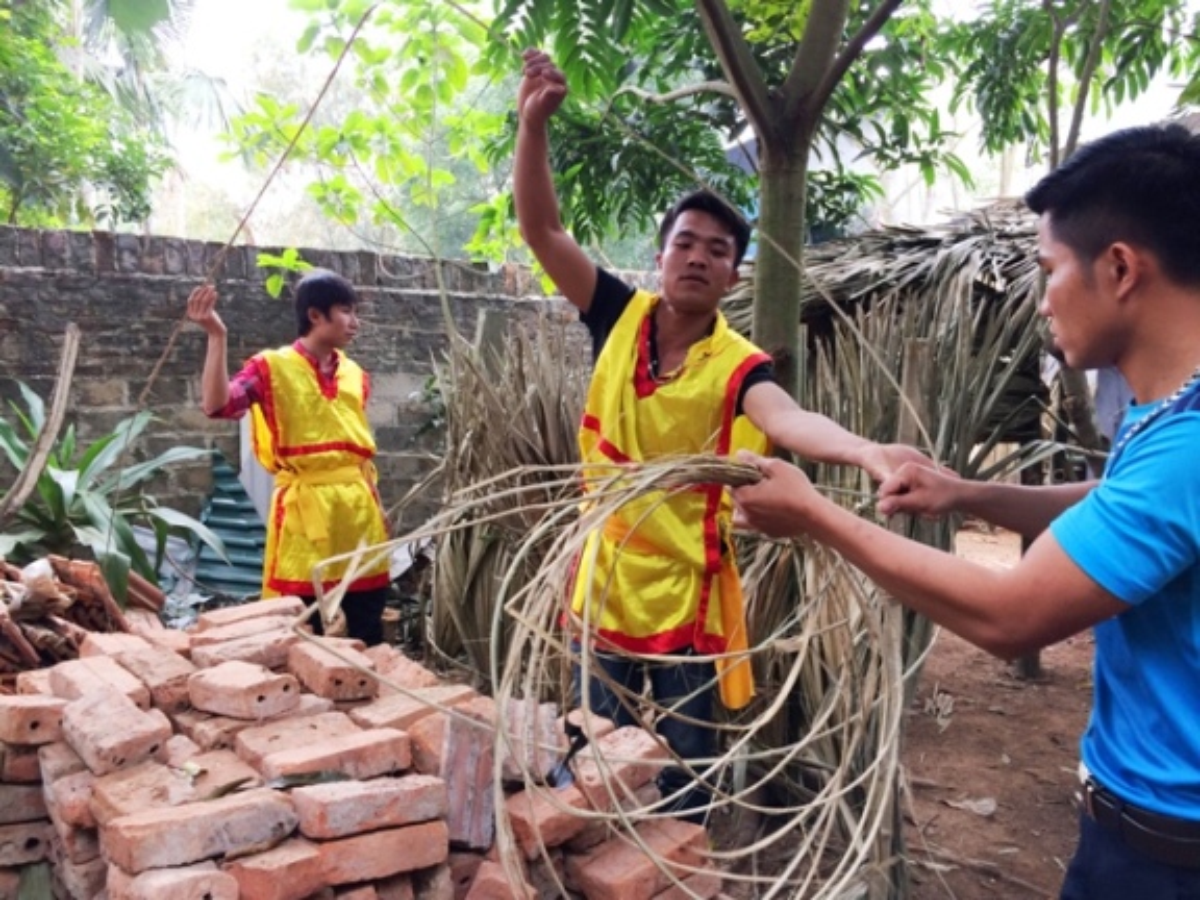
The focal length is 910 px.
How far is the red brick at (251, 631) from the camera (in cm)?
233.2
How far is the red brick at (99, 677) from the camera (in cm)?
206.1
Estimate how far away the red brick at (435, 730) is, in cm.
183.8
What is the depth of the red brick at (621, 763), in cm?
190.3
